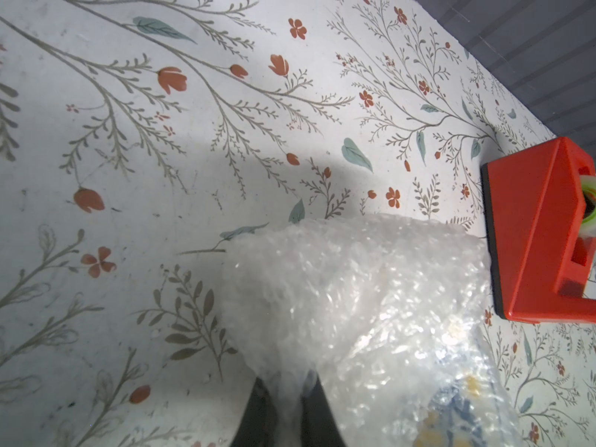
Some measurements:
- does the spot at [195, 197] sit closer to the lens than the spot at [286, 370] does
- No
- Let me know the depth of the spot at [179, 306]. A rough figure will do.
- 0.12 m, roughly.
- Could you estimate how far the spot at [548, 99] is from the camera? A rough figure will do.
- 0.39 m or so.
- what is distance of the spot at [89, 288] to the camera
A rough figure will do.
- That's 0.10 m.
